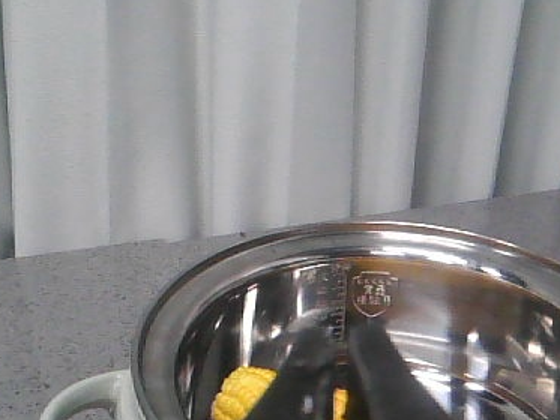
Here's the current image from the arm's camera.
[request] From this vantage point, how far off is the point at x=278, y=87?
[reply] Roughly 69.0 cm.
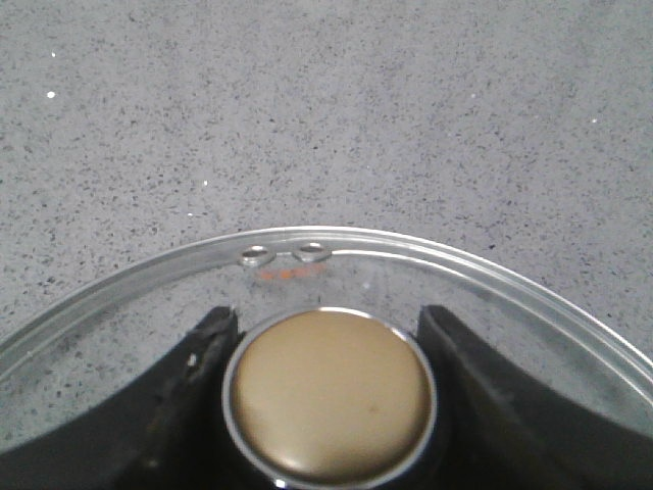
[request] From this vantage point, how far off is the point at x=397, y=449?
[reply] Roughly 8.2 cm.
